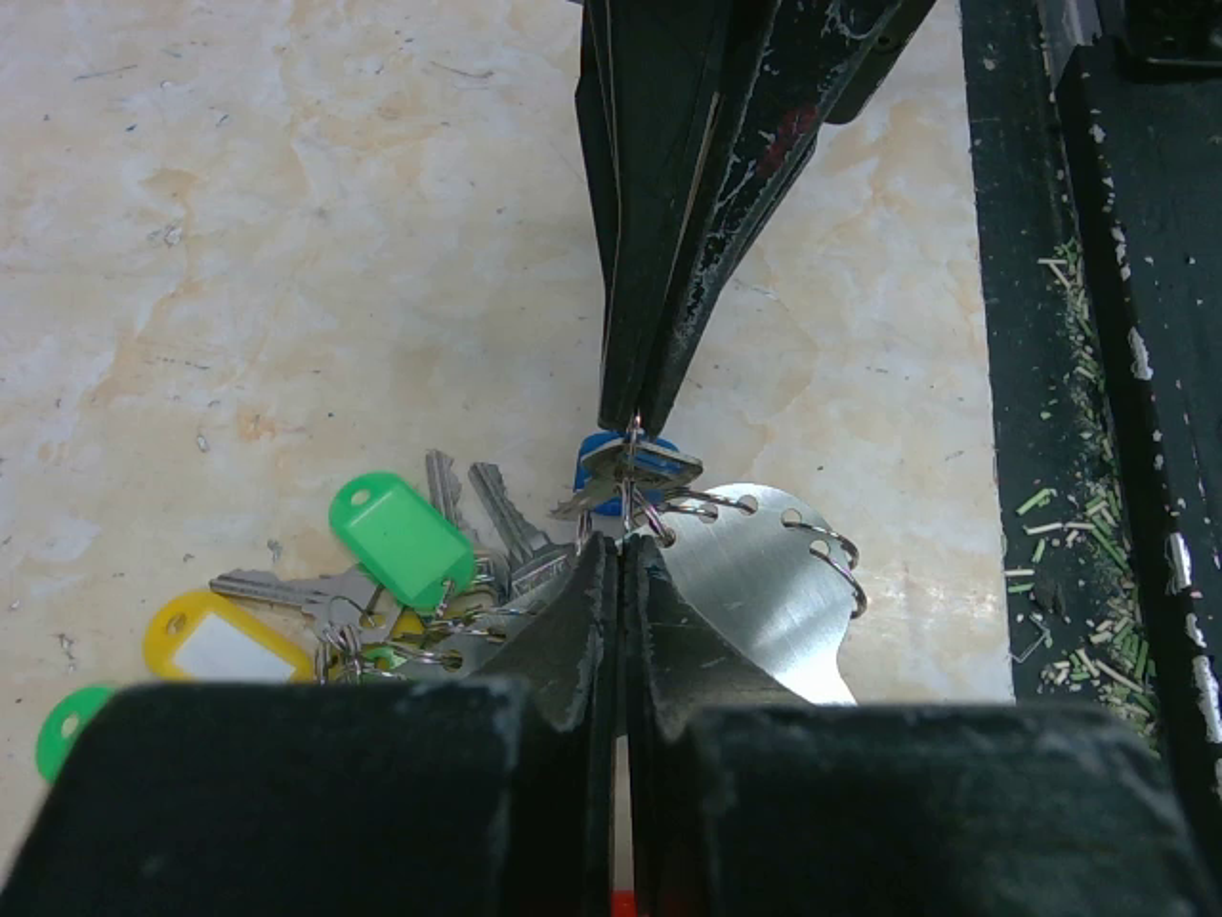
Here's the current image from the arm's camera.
**Question:** Measured against the yellow tag located at (201,648), does the blue-headed key sit left or right in the frame?
**Answer:** right

**Question:** How must the green tag located at (403,541) translate in the camera frame (left/right, up/down, forward/back) to arrive where the yellow tag located at (201,648) is?
**Answer:** 4.6 cm to the left, 2.5 cm down and 1.0 cm back

**Question:** With an aperture of 1 cm, is the gripper too narrow for the green tag located at (403,541)?
**Answer:** yes

